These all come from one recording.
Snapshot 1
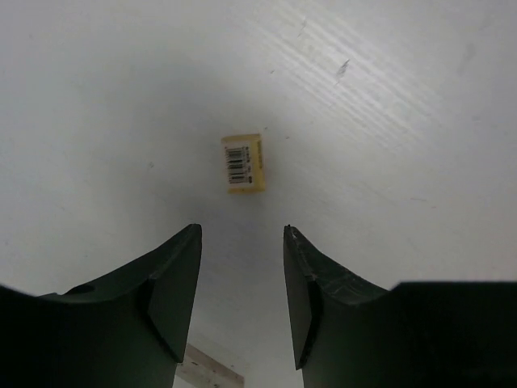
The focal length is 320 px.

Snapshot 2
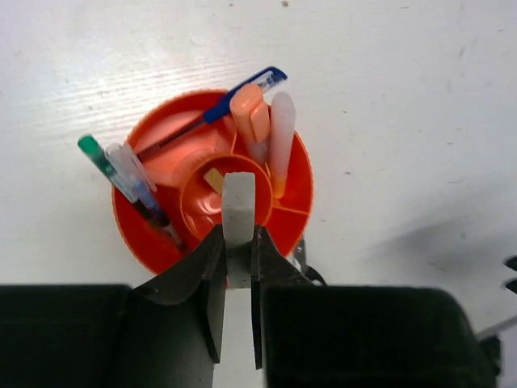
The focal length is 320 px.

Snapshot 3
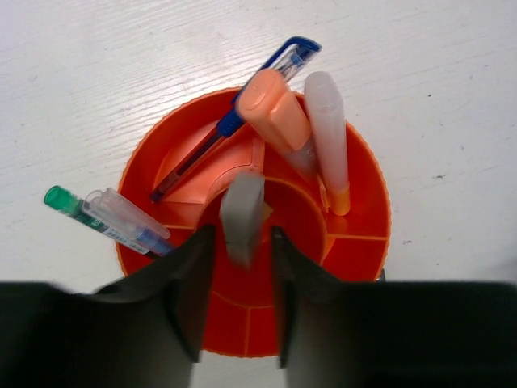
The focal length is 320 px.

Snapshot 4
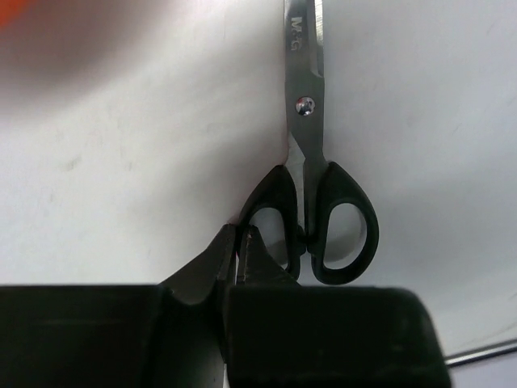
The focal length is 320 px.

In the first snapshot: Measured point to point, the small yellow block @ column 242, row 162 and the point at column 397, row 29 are 10.8 cm apart.
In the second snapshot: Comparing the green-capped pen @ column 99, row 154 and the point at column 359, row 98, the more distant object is the point at column 359, row 98.
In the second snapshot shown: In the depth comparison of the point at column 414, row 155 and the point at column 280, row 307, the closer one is the point at column 280, row 307.
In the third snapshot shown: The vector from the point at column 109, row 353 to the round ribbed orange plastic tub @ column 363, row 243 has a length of 15.8 cm.
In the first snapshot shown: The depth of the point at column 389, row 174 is 18.7 cm.
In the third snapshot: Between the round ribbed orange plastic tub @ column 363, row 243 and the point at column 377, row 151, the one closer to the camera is the round ribbed orange plastic tub @ column 363, row 243.
